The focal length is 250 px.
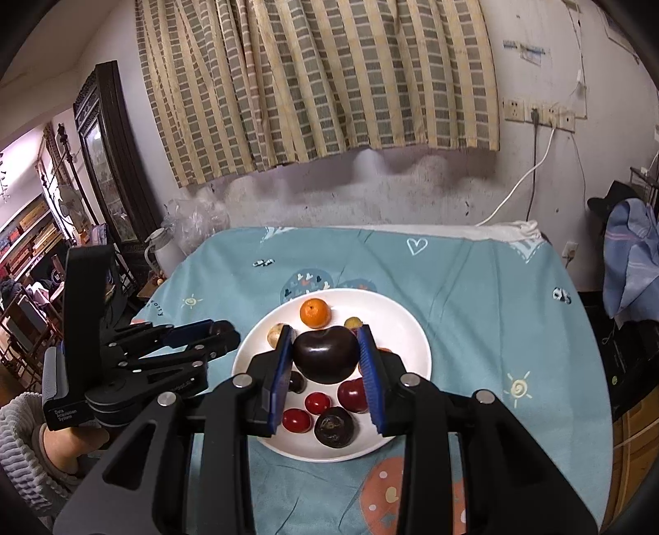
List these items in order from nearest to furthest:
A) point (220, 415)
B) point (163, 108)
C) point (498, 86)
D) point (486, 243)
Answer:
point (220, 415) < point (486, 243) < point (498, 86) < point (163, 108)

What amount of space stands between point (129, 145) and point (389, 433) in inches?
68.65

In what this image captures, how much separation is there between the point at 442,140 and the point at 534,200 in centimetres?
49.1

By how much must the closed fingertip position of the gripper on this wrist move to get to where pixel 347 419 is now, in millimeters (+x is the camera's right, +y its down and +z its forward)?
(22, 124, 107)

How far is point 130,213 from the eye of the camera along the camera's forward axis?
1.17m

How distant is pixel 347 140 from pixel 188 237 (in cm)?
85.4

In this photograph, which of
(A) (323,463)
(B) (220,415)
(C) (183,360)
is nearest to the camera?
(B) (220,415)

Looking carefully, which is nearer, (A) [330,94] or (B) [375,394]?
(B) [375,394]

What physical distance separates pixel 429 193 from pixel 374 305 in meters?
0.74

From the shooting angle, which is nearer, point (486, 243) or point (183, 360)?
point (183, 360)

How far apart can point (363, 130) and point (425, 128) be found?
22.5cm

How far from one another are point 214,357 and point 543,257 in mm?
518

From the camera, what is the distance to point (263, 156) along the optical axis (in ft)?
2.63

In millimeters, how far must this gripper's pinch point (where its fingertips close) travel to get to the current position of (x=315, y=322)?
237

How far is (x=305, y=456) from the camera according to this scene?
0.680 ft

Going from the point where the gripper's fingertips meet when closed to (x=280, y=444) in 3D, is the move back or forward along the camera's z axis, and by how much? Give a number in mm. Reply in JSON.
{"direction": "forward", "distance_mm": 98}

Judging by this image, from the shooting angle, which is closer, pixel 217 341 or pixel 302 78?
pixel 217 341

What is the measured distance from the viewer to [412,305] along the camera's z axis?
1.188 ft

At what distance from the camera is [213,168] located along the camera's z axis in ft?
3.37

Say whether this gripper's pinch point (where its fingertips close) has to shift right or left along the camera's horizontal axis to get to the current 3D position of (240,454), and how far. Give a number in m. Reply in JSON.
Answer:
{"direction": "left", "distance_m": 0.023}

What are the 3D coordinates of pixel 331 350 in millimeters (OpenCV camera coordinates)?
(2, 35, 106)

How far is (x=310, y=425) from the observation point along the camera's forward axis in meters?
0.25

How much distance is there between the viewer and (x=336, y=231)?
571 mm

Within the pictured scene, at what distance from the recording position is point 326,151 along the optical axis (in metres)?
0.80

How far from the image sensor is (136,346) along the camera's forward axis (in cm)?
16.0

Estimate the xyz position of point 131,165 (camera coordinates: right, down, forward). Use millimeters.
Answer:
(-1168, -621, 1084)

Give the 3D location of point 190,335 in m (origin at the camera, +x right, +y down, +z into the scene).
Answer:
(-0.123, 0.060, 0.200)
